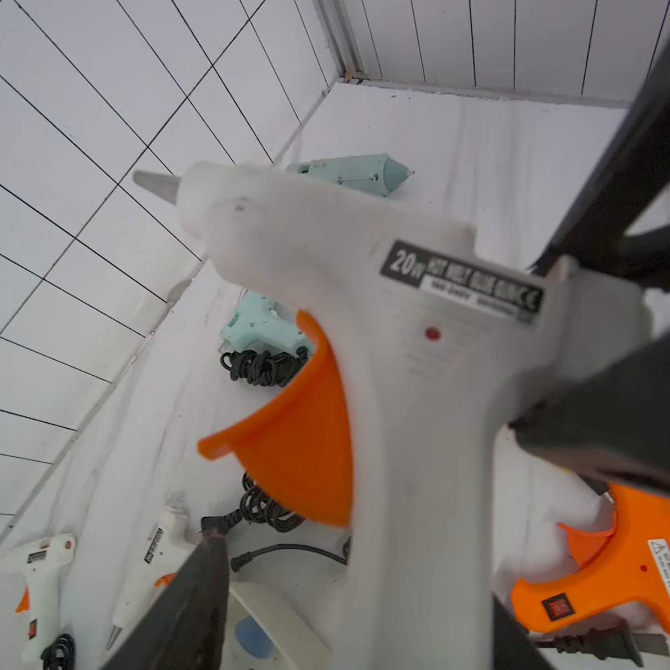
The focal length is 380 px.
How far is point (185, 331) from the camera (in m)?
0.472
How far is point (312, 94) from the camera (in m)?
0.572
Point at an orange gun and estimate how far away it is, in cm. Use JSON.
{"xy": [634, 559], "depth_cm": 21.9}
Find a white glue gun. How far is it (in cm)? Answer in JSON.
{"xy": [34, 559], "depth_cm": 42.4}
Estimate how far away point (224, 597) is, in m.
0.091
